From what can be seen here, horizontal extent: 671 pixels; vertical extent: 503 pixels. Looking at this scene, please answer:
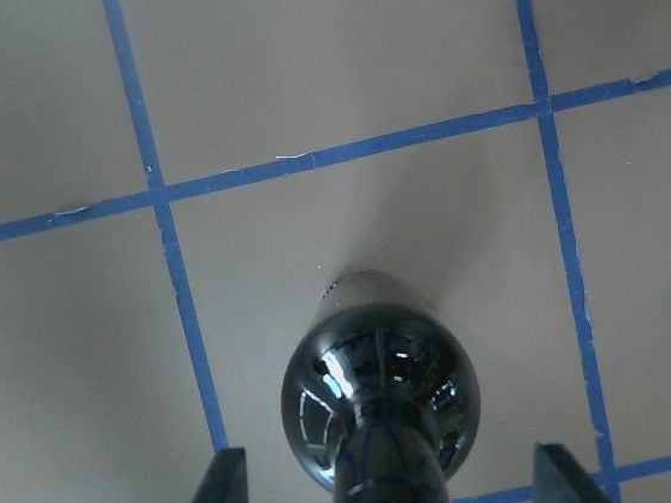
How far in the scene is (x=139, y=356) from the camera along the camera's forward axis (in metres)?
0.360

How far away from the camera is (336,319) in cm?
20.3

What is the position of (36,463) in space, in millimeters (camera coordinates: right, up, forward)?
(-197, -140, 369)

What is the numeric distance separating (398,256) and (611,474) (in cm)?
19.9

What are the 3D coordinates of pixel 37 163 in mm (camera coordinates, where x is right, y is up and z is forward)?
(-185, 55, 352)

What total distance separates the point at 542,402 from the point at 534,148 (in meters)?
0.161

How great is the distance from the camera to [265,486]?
14.34 inches

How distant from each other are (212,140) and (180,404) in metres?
0.171

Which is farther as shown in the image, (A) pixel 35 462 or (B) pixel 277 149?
(A) pixel 35 462

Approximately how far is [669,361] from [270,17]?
32.9 centimetres

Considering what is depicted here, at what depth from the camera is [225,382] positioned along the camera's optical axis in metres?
0.359

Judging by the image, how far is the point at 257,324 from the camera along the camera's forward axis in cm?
35.5

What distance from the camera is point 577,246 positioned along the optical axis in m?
0.343

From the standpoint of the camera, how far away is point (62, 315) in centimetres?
36.0

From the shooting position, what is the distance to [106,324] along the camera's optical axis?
359 millimetres

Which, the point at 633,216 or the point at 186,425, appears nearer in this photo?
the point at 633,216

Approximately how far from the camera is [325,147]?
0.344 metres

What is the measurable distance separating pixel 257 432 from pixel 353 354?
20.1 cm

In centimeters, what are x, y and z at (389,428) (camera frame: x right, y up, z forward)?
(1.5, -4.8, 14.9)

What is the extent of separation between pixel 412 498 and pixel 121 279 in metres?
0.285
